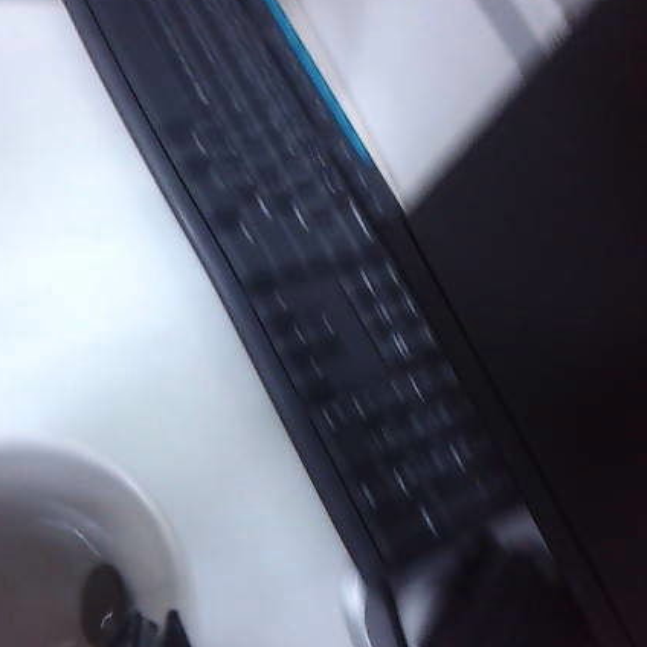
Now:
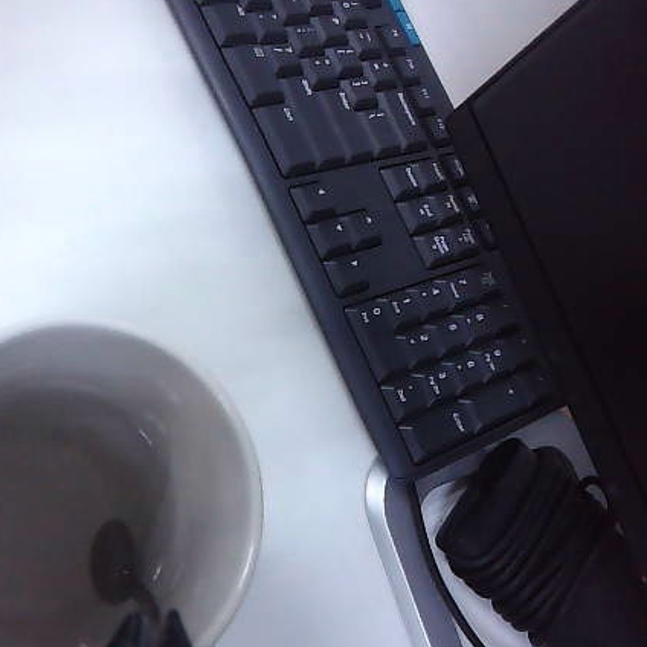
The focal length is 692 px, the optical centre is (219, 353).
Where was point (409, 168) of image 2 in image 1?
[363, 271]
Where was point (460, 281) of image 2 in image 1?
[417, 376]
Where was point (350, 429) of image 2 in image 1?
[320, 527]
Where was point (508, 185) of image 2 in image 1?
[445, 286]
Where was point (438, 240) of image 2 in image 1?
[395, 337]
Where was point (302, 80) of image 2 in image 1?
[258, 199]
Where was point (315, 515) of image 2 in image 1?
[287, 617]
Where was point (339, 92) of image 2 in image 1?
[293, 206]
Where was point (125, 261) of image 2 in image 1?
[93, 372]
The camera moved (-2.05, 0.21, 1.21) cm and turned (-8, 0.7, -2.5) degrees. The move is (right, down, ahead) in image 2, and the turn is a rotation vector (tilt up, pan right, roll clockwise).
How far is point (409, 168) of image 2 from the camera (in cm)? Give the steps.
Match in image 1: (363, 271)
Lens distortion: small
With the camera's turn undone = (363, 271) rotated by (8, -0.7, 2.5) degrees = (364, 178)
Shift in x = 364 - 409 = -45 px
Pixels from centre = 364 - 219 = 145 px
Depth = (focal length * move right - pixels from centre * move ahead) / shift = (692 * (-2.05) - 145 * 1.21) / (-45) = (-1418.6 - 175.45) / (-45) = -1594.05 / (-45) = 35.4 cm
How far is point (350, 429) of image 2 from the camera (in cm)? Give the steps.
Match in image 1: (320, 527)
Lens distortion: small
With the camera's turn undone = (320, 527) rotated by (8, -0.7, 2.5) degrees = (304, 431)
Shift in x = 304 - 350 = -46 px
Pixels from centre = 304 - 219 = 85 px
Depth = (focal length * move right - pixels from centre * move ahead) / shift = (692 * (-2.05) - 85 * 1.21) / (-46) = (-1418.6 - 102.85) / (-46) = -1521.45 / (-46) = 33.1 cm
